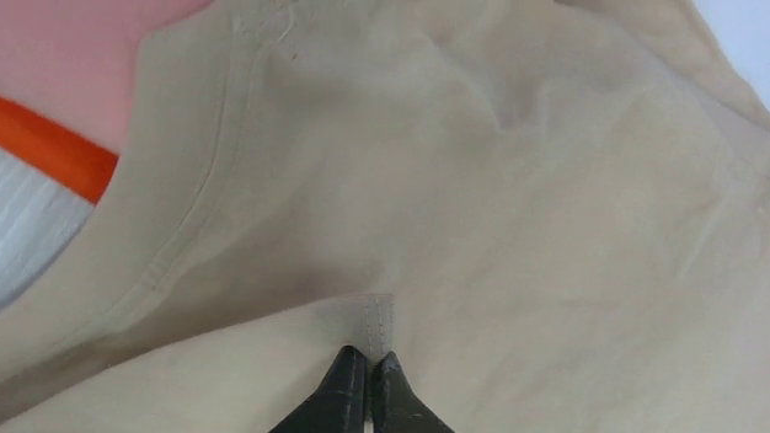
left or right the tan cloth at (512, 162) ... right
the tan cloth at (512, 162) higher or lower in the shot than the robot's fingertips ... higher
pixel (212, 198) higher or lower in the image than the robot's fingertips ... higher
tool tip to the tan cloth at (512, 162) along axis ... 4.2in
